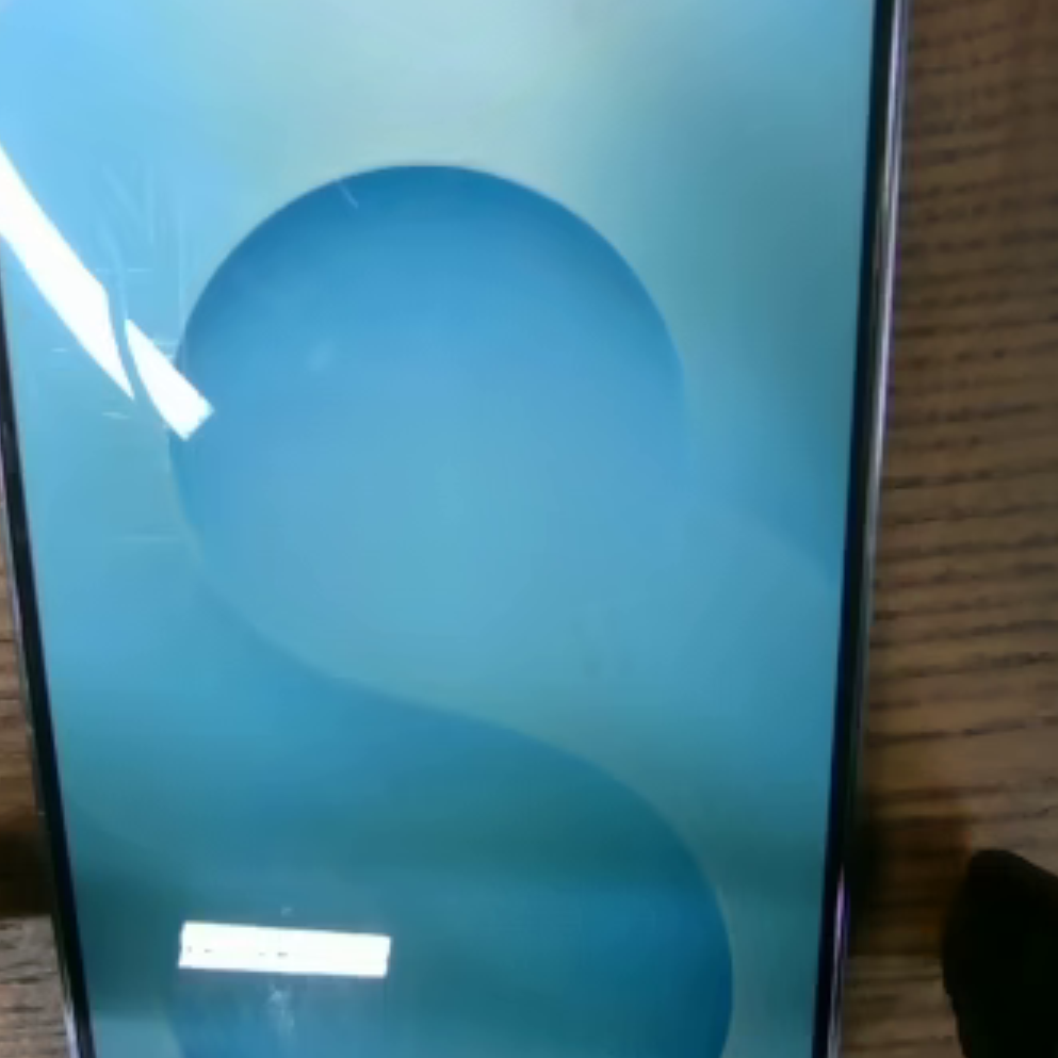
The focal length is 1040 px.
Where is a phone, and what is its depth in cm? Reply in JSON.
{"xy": [429, 222], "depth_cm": 8.3}
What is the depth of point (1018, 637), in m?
0.09
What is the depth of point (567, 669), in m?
0.09
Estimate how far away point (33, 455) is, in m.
0.09
